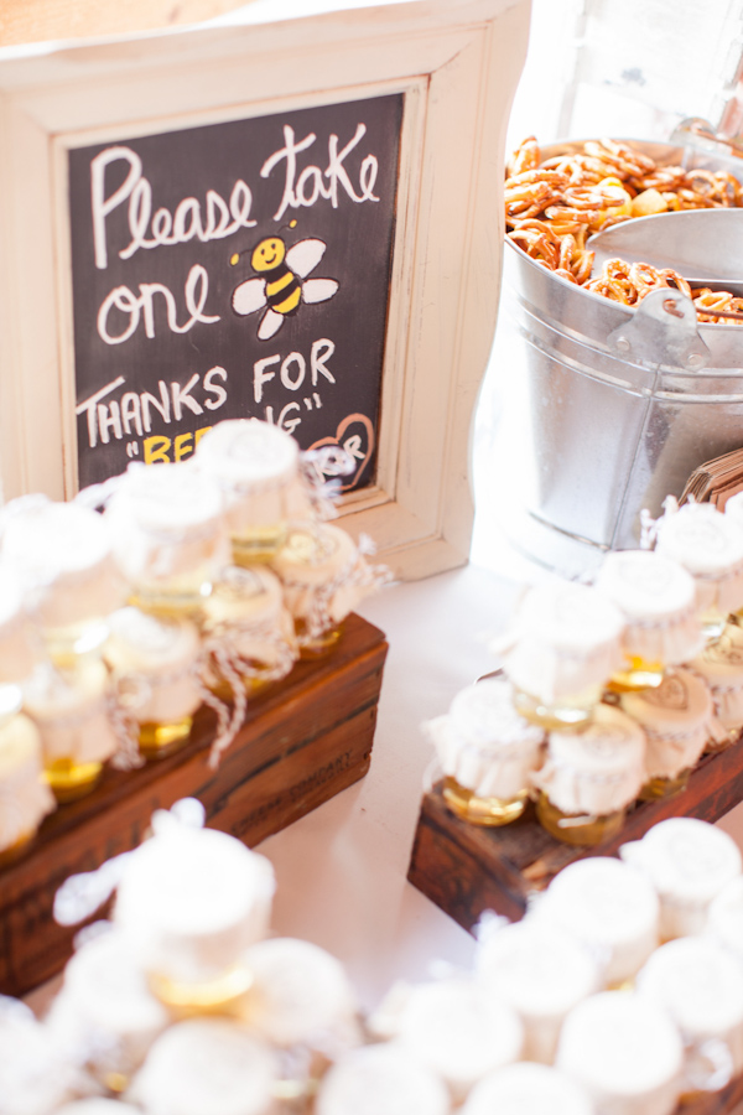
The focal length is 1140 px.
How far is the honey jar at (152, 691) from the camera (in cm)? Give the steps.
Opposite edges: (147, 614), (149, 757)
True size: about 8.4 cm
Size in pixels = sqrt((149 - 147)^2 + (757 - 614)^2) = 143 px
Distance = focal length * true size / size in pixels = 1140 * 8.4 / 143 = 67.0 cm
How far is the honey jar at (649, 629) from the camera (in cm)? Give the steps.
Opposite edges: (635, 549), (657, 686)
True size: about 8.4 cm
Size in pixels = sqrt((657 - 635)^2 + (686 - 549)^2) = 139 px
Distance = focal length * true size / size in pixels = 1140 * 8.4 / 139 = 68.9 cm
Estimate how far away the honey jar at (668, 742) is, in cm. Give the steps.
Opposite edges: (668, 669), (667, 796)
True size: about 8.2 cm
Size in pixels = sqrt((668 - 667)^2 + (796 - 669)^2) = 127 px
Distance = focal length * true size / size in pixels = 1140 * 8.2 / 127 = 73.6 cm
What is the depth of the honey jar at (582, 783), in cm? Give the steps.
Opposite edges: (598, 704), (597, 844)
True size: about 8.5 cm
Size in pixels = sqrt((598 - 597)^2 + (844 - 704)^2) = 140 px
Distance = focal length * true size / size in pixels = 1140 * 8.5 / 140 = 69.2 cm
